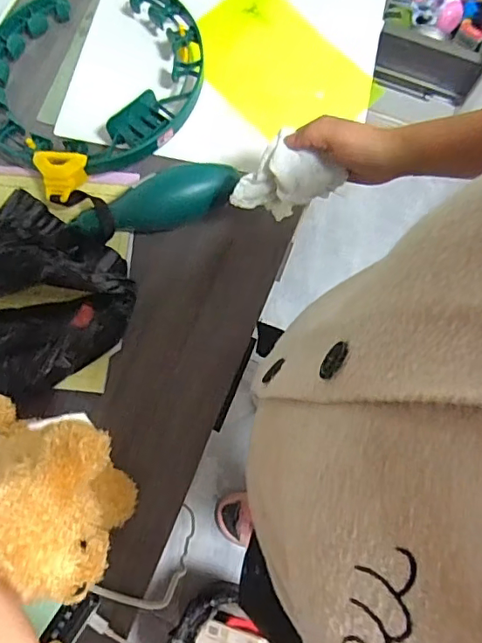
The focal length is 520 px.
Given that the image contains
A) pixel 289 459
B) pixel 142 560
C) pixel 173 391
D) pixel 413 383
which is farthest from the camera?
pixel 173 391

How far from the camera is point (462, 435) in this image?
0.191m

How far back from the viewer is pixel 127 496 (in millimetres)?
512

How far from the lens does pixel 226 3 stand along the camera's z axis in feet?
2.411

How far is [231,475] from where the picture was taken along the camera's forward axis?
1.366 m

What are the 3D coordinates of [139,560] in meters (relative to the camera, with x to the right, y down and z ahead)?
(-0.108, 0.251, 0.560)

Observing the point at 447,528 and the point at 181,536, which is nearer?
the point at 447,528

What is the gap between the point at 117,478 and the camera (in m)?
0.512

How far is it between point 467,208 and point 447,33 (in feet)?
2.596

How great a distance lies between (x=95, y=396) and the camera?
59.6 cm

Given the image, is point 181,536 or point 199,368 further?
point 181,536

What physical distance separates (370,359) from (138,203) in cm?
43.7

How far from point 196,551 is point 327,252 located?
0.853m

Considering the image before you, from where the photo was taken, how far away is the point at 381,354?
23.3cm

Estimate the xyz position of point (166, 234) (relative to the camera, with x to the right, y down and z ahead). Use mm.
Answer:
(-94, -108, 643)

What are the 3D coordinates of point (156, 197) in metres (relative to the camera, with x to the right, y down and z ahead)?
(-0.100, -0.146, 0.603)

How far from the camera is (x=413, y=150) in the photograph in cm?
47.9

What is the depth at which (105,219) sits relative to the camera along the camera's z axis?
614mm

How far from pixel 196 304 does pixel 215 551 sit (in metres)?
0.897

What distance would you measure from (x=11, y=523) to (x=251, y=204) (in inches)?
14.60

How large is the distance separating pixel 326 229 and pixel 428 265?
124.9 centimetres

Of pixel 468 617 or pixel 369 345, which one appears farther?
pixel 369 345

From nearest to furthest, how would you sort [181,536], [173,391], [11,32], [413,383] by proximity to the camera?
[413,383], [173,391], [11,32], [181,536]
